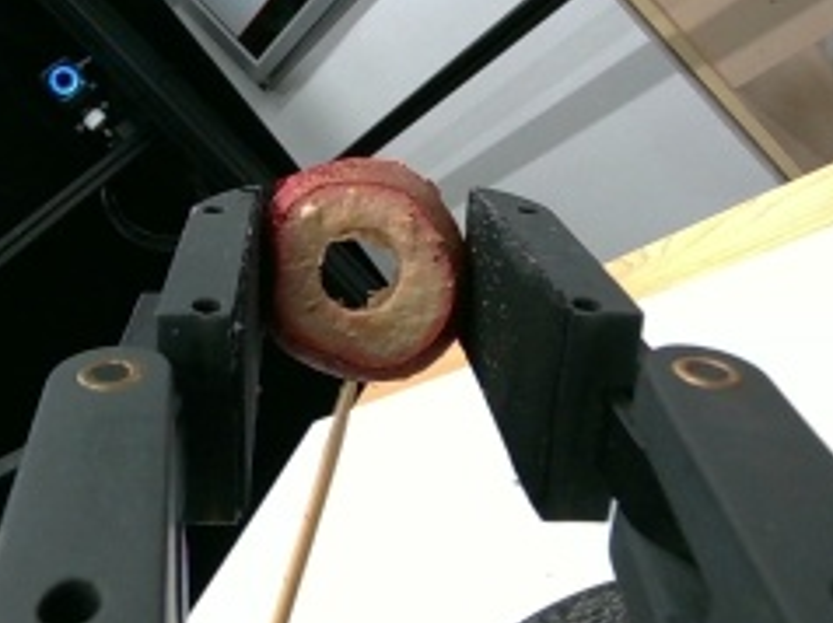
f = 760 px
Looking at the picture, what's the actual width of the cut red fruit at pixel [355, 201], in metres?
Around 0.025 metres
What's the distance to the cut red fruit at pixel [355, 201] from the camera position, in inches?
Around 4.0 inches
